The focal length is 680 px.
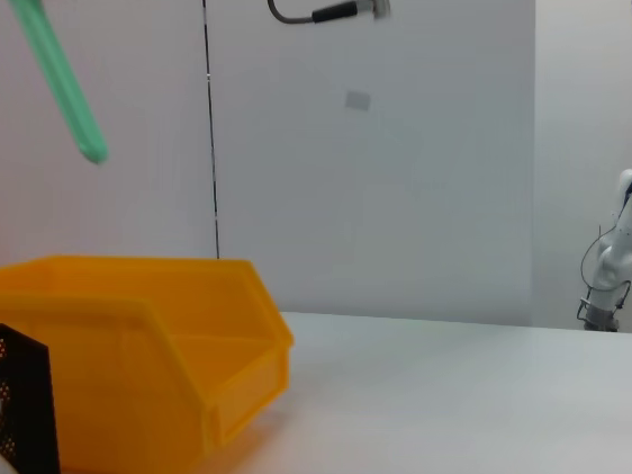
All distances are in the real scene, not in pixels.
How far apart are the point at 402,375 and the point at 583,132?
2050mm

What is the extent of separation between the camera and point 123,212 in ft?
2.373

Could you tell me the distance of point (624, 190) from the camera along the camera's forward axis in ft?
6.435

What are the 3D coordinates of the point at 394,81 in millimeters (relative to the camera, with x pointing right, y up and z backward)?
(92, 182, -808)

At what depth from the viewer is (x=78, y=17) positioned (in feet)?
2.143

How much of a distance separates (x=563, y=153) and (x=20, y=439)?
7.810 feet

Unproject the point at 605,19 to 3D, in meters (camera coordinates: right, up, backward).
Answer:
(0.981, 0.736, -2.345)

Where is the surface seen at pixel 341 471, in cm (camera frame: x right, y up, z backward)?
(1.6, -15.0, -43.8)

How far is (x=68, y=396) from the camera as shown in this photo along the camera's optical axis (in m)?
0.426

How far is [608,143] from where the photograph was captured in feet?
7.810

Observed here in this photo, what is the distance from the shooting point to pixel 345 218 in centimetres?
84.6

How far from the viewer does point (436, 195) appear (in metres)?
0.805

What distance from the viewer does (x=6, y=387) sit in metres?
0.329

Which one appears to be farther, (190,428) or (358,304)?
(358,304)

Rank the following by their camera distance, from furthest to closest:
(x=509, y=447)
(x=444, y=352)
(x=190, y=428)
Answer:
(x=444, y=352) > (x=509, y=447) > (x=190, y=428)

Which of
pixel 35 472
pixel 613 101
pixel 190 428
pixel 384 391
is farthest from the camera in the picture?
pixel 613 101

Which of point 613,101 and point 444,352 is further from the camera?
point 613,101

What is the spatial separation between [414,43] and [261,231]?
29.8 centimetres

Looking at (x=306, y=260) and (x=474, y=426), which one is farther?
(x=306, y=260)

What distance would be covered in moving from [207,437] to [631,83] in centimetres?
233.0

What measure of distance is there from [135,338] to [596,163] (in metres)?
2.300

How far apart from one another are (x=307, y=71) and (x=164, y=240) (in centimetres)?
26.7

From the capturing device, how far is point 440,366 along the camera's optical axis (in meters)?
0.636
